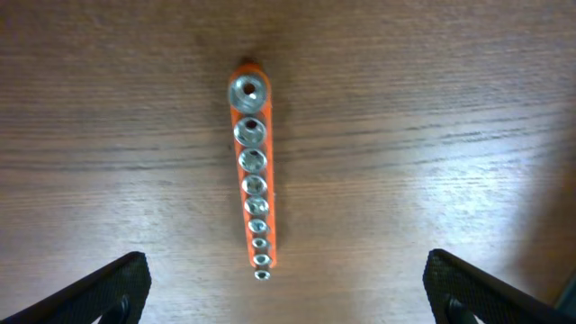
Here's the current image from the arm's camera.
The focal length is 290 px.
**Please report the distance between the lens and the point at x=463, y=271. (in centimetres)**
7.6 cm or so.

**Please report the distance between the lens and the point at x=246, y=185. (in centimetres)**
13.8 cm or so.

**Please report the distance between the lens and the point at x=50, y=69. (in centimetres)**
13.0 cm or so.

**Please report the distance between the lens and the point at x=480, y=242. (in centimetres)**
19.1 cm or so.

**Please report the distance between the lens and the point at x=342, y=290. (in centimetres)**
20.9 cm or so.

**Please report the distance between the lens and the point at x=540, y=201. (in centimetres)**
17.6 cm or so.

